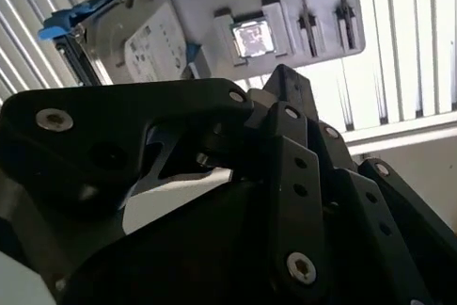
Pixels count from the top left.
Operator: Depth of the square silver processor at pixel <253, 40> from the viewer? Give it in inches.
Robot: 13.9
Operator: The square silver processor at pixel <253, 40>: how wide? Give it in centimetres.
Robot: 3.5
